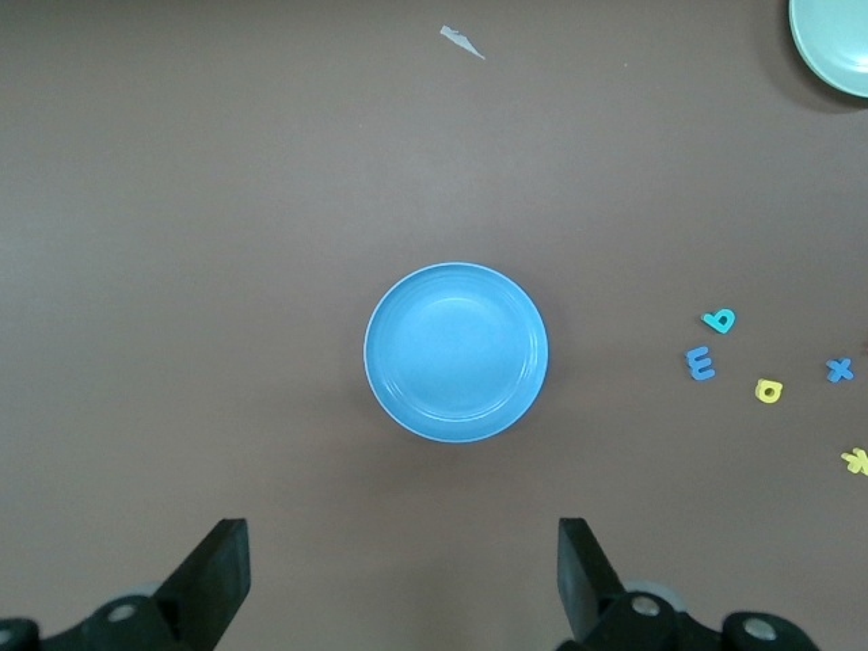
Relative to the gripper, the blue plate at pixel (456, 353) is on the right.
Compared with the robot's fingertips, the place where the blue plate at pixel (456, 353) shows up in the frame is higher.
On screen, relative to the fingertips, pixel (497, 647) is lower.
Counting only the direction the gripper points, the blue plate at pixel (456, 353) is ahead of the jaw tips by 424 mm.
